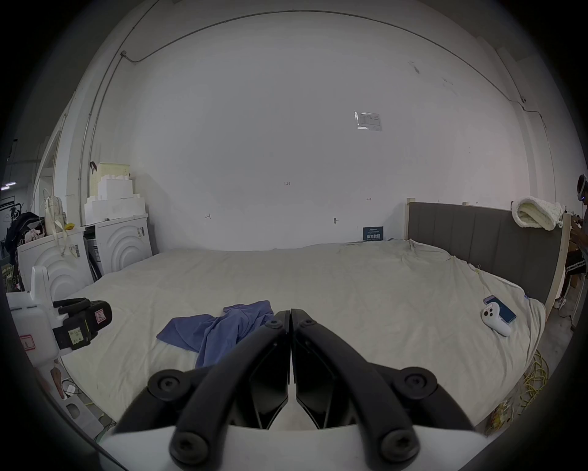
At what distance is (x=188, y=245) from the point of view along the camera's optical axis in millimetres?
1311

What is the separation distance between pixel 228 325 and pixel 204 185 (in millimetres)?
1225

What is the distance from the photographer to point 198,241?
4.269 ft

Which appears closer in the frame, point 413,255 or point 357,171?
point 413,255

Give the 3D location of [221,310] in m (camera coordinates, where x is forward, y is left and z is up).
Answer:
(0.494, 0.231, -0.237)

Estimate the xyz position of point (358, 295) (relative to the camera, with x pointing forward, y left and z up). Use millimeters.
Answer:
(548, -218, -202)

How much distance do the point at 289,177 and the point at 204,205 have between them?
705 mm

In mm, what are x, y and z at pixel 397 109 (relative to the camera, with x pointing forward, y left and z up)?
(1054, -888, 1087)

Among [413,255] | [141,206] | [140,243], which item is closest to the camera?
[413,255]

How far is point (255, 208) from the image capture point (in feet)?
4.094

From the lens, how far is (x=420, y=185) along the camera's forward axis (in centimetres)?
118.1

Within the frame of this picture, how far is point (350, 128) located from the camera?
112.1cm

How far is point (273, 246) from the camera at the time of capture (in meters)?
1.295

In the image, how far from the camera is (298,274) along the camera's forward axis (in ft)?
2.472

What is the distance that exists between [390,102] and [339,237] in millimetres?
1263

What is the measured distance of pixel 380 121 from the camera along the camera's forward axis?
3.587 ft

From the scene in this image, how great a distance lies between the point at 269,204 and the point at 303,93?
938mm

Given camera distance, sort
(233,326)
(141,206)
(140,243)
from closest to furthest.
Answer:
(233,326) < (140,243) < (141,206)

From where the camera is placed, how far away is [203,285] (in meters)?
0.658

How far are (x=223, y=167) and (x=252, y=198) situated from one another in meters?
0.342

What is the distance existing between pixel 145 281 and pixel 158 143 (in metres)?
1.310

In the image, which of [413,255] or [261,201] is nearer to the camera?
[413,255]

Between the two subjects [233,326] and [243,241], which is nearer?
[233,326]
